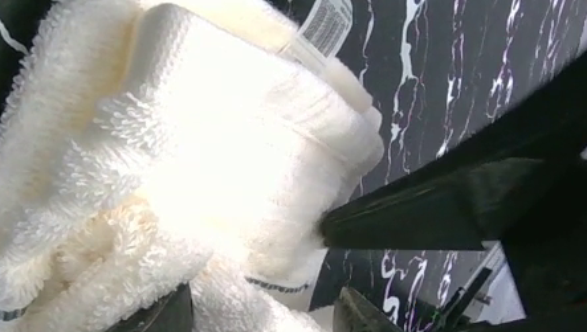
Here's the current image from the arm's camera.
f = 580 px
> how far is it the point at <68, 8> to the point at <170, 296>
I need it in cm. Round it. Don't use digits.
seven centimetres
> How far from the camera would you say the point at <190, 152> is? I need it in cm. Round it. Don't use digits.
fourteen centimetres
> Let me check the distance from the point at <228, 286> to the point at <85, 31>. I need it in cm. Round it. Don't use digits.
seven centimetres
> So how far away from us is the point at <39, 111> in this picture? I need it in cm. Round it. Don't use digits.
twelve centimetres
> From the camera's point of view, is the point at <228, 286> or the point at <118, 12> farther away?
the point at <228, 286>
> Camera-to-point at <68, 8> range? I need it in cm. Round it. Don't use digits.
twelve centimetres
